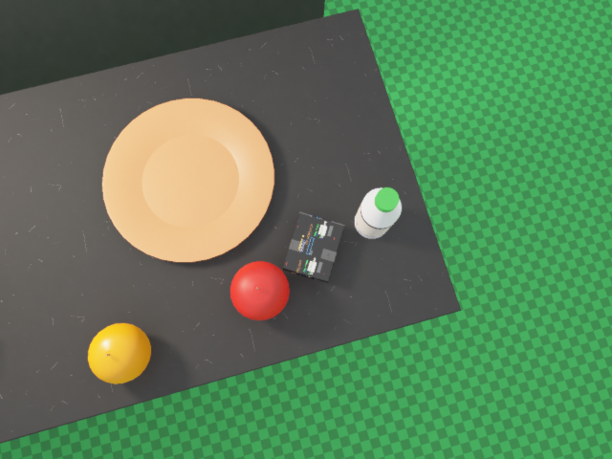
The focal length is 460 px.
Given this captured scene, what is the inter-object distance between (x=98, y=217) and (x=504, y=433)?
55.07 inches

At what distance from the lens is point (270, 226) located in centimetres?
72.1

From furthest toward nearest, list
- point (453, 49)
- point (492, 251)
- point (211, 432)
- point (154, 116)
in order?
point (453, 49) > point (492, 251) > point (211, 432) > point (154, 116)

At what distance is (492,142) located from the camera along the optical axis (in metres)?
1.69

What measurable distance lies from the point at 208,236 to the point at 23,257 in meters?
0.29

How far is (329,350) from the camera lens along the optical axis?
60.25 inches

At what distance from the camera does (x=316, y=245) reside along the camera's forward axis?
2.262 ft

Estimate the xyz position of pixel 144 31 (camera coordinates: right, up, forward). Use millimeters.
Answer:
(-351, 433, 1007)

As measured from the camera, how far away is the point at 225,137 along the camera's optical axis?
2.436ft

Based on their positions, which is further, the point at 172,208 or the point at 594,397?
the point at 594,397

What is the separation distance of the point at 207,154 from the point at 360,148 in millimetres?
247

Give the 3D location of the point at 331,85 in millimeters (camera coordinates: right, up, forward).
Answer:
(42, 240, 771)

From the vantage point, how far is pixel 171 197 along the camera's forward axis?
0.72 metres

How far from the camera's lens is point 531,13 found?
1.79 metres

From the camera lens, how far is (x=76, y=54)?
1020 mm

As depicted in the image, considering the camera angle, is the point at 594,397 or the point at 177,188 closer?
the point at 177,188

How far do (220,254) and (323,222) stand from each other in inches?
6.57
